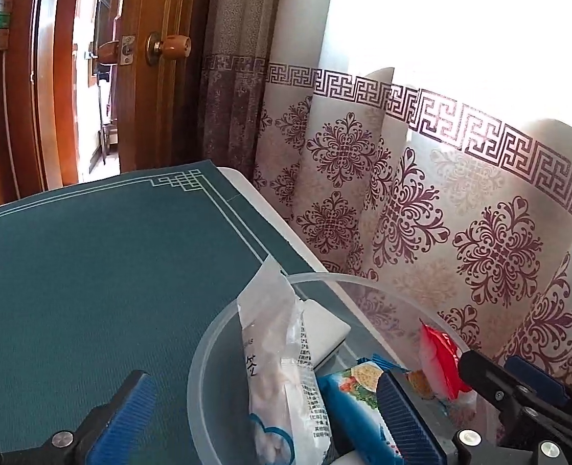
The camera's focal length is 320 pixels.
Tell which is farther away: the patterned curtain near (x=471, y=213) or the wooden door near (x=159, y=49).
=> The wooden door.
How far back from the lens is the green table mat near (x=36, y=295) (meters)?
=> 0.231 meters.
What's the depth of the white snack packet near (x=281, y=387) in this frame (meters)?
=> 0.153 meters.
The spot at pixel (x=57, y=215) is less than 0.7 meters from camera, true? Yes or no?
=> Yes.
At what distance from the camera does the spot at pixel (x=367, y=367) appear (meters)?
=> 0.193 meters.
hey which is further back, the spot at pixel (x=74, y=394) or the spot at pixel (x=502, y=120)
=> The spot at pixel (x=502, y=120).
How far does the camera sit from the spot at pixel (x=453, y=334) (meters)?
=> 0.236 meters.
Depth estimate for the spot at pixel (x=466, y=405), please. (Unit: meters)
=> 0.178 meters.
